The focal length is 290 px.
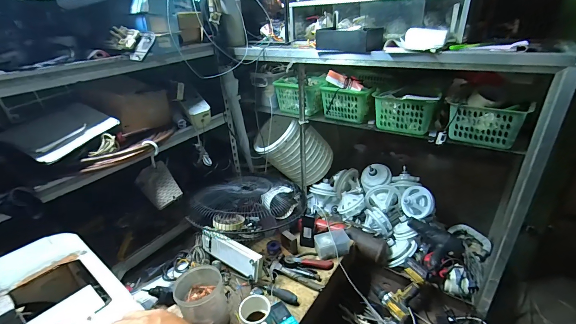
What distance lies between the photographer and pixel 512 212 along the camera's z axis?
34.25 inches

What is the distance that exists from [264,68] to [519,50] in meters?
0.99

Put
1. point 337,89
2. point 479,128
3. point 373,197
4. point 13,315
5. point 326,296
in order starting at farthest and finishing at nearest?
point 373,197 > point 326,296 > point 337,89 > point 479,128 > point 13,315

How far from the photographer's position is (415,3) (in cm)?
86.5

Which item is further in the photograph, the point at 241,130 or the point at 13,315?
the point at 241,130

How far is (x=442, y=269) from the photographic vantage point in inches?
43.56

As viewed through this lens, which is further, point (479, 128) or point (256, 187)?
point (256, 187)

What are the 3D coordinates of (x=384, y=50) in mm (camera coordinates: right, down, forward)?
(285, -331, 861)

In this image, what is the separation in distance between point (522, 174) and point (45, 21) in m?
1.42

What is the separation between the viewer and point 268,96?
4.433 ft

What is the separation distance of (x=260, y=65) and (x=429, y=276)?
1.15 m

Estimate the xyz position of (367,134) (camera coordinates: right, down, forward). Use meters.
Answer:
(0.519, -0.178, 1.905)

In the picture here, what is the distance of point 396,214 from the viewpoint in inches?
53.45

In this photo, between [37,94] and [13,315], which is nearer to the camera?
[13,315]

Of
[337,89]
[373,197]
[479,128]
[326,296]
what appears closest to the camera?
[479,128]

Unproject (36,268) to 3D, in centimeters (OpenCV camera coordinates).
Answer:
(-50.5, 21.3, 58.3)

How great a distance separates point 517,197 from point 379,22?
0.69 meters

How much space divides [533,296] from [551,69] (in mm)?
1139

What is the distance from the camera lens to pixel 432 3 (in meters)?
0.85

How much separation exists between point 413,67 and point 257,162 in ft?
2.97

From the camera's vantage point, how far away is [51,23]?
33.26 inches

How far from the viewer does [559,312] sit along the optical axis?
1.25 meters

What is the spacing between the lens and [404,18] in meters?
0.92
